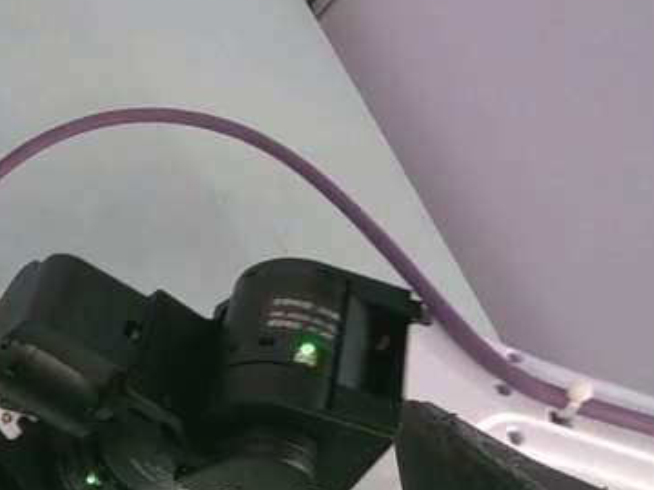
- What's the depth of pixel 210,325 in this frame?
Options: 6.4 inches | 12.4 inches
- 12.4 inches
- Is the distance from the camera to pixel 190,39 smaller than the distance from the camera to pixel 17,387?
Options: No | Yes
- No
- how far pixel 17,387 from pixel 210,325
Options: 1.9 inches | 3.2 inches
- 3.2 inches
- depth check: pixel 10,241 beyond pixel 79,418?
Options: Yes | No
- Yes
- Check if pixel 541,354 is closer to camera than pixel 241,206.
Options: Yes | No
- No
- Quick check: how far is pixel 241,206 from pixel 541,354?
Options: 11.3 inches | 31.3 inches | 15.9 inches | 22.3 inches
- 15.9 inches
- Pixel 79,418 and pixel 190,39: distance?
Options: 24.1 inches | 105.0 inches | 219.3 inches | 50.2 inches
- 24.1 inches
